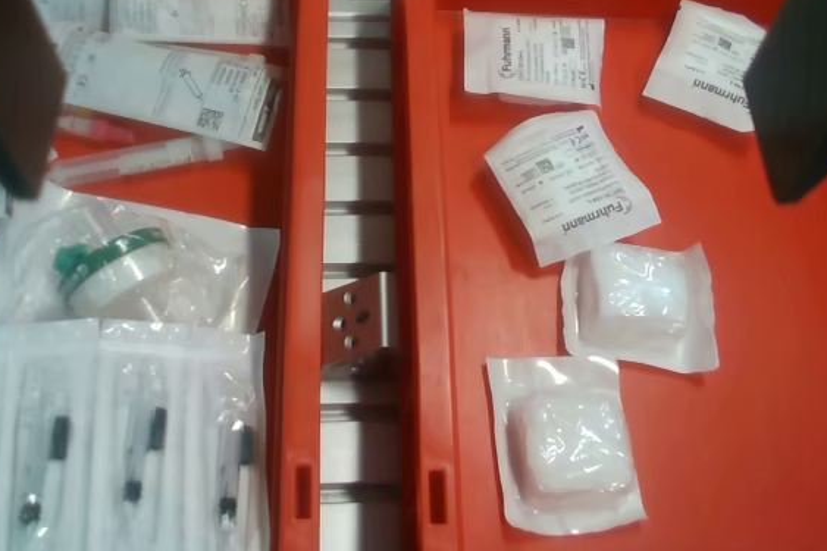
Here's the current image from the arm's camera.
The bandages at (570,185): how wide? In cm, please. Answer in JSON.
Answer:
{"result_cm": 6.9}
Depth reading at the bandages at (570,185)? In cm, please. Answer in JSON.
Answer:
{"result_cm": 49.6}
